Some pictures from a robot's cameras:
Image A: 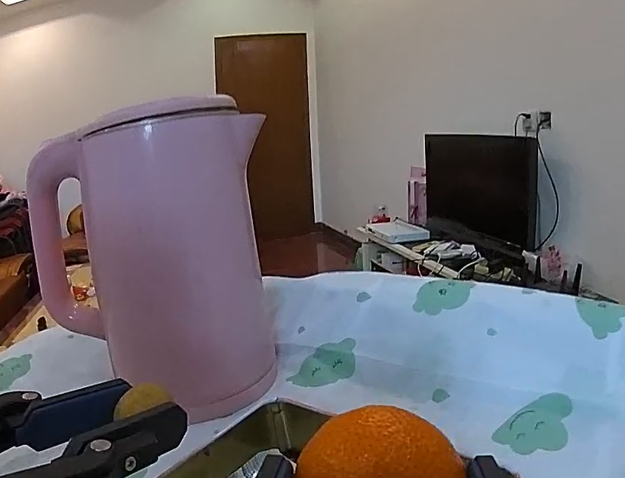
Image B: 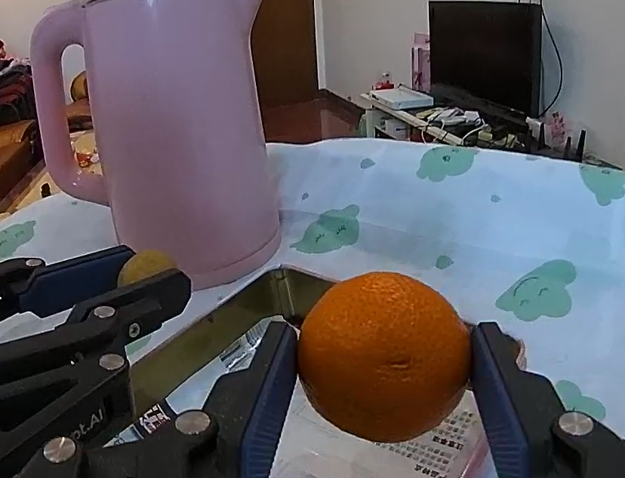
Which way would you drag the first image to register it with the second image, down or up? Up
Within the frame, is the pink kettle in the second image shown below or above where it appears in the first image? Above
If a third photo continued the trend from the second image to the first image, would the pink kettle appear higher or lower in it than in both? Lower
